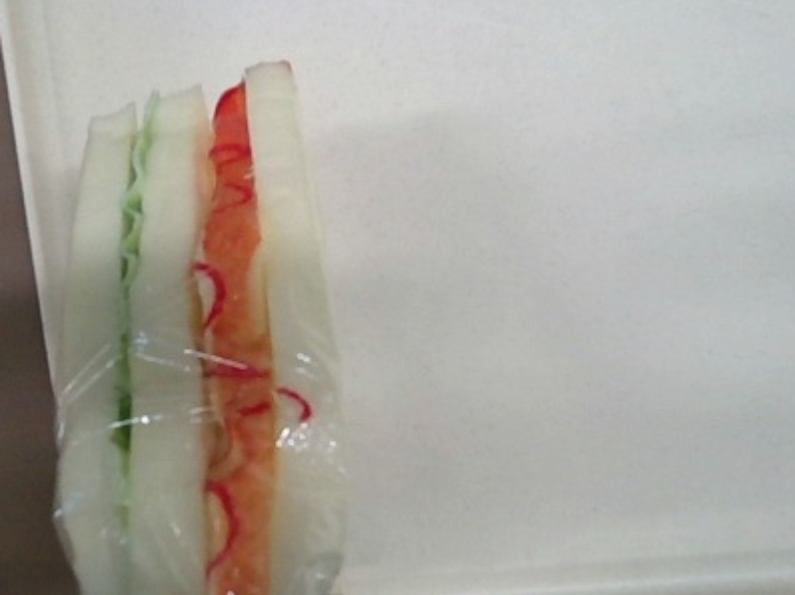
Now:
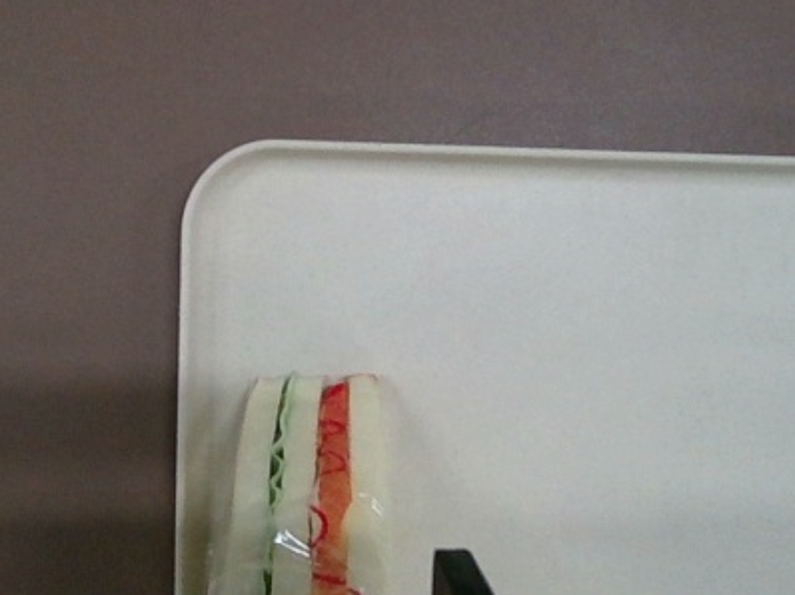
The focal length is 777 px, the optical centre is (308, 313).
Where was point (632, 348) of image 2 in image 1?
[577, 45]
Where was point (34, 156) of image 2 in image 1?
out of view
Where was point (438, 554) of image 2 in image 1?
on the gripper
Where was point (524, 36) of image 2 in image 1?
out of view
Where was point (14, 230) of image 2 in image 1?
out of view
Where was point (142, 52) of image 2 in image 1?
out of view
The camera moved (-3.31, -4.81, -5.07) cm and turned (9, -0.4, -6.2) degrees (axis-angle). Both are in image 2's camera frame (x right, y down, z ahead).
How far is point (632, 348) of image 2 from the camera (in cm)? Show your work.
Same point in image 1: (577, 45)
Lens distortion: small
Corrected for the turn = (577, 45) rotated by (-9, 0.4, 6.2) degrees = (593, 204)
Parallax in y = 204 - 348 = -144 px
Pixels from centre = 204 - 313 = -109 px
Depth = (focal length * move down - pixels from centre * move ahead) / parallax = (777 * (-4.81) - (-109) * (-5.07)) / (-144) = (-3737.37 - 552.63) / (-144) = -4290 / (-144) = 29.8 cm
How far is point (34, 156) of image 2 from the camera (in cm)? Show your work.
Same point in image 1: out of view, so can't triangulate
Depth ~ 29.8 cm
